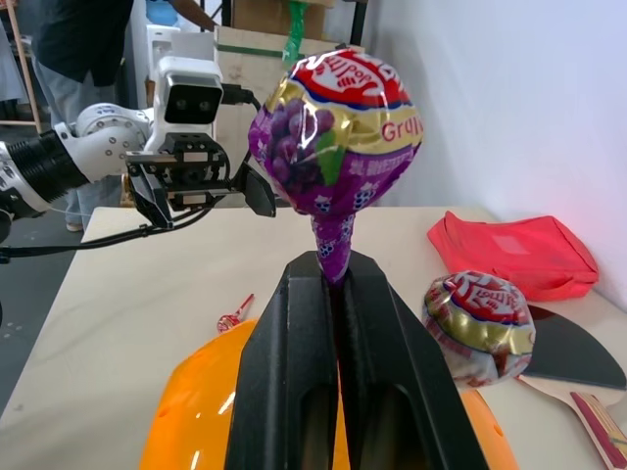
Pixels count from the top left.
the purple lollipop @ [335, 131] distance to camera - 6.6 cm
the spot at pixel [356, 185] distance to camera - 6.8 cm
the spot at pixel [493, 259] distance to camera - 59.4 cm
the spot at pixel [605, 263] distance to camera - 61.7 cm
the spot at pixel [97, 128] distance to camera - 32.5 cm
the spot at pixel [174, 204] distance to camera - 30.6 cm
